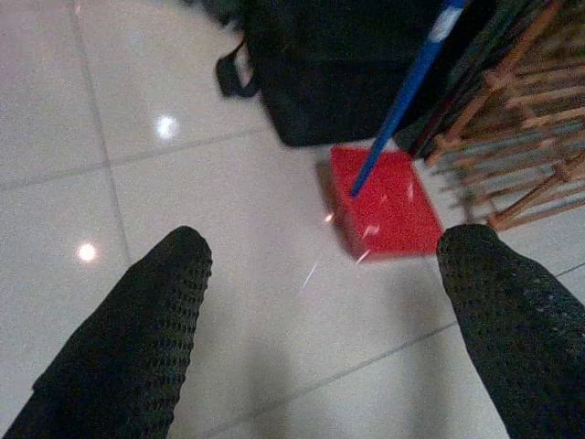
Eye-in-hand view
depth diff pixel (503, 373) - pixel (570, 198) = -79 centimeters
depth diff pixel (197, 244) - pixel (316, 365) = -56 centimeters
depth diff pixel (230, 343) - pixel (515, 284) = 58 centimeters
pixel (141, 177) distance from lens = 76 centimeters
